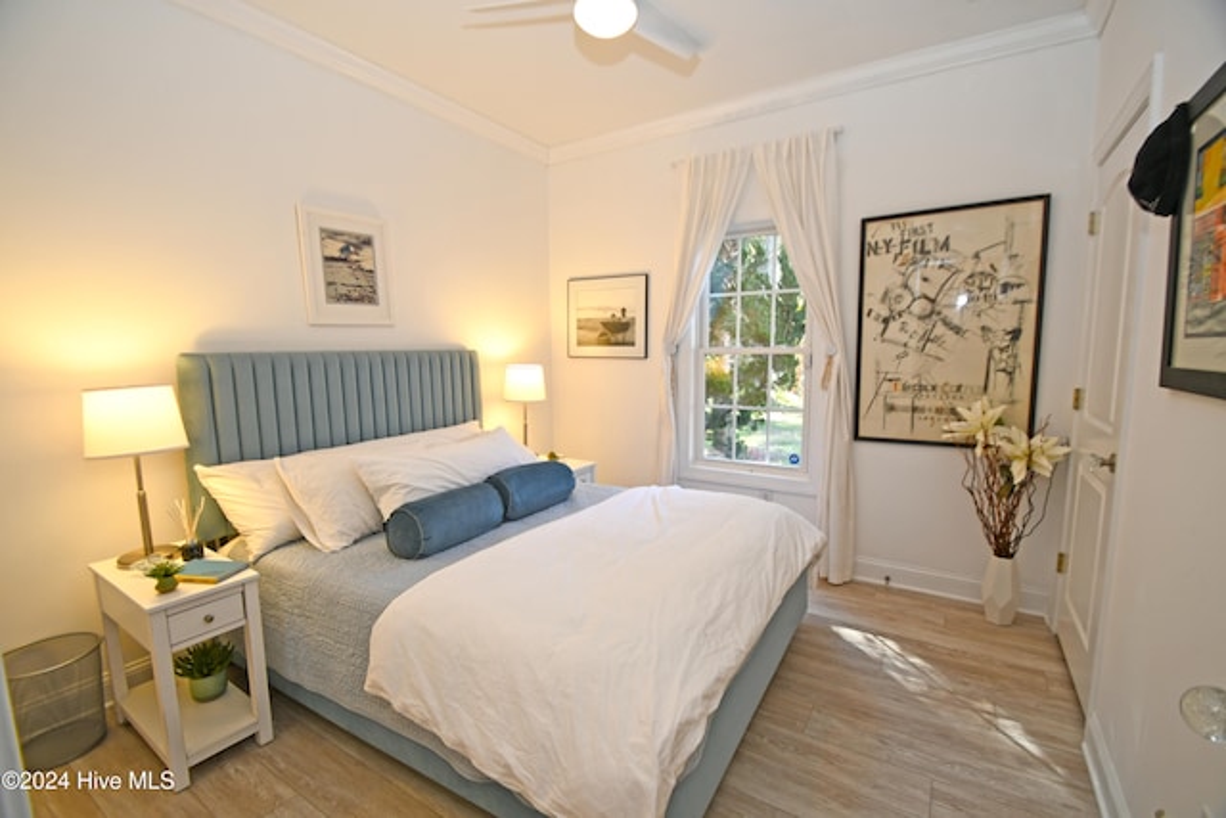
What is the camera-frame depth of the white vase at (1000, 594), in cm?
274.6
